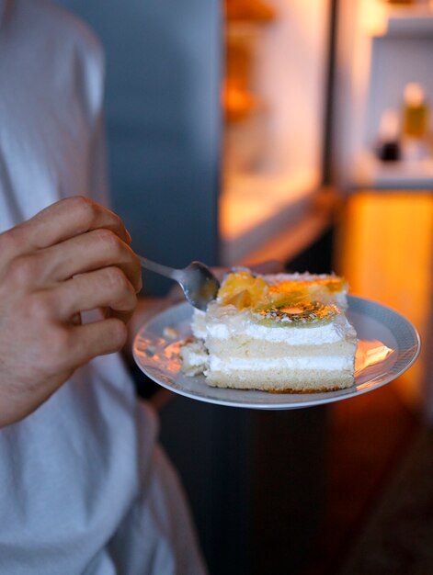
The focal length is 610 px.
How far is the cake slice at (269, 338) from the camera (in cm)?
61.4
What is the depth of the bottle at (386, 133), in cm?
223.4
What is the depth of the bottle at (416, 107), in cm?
221.1
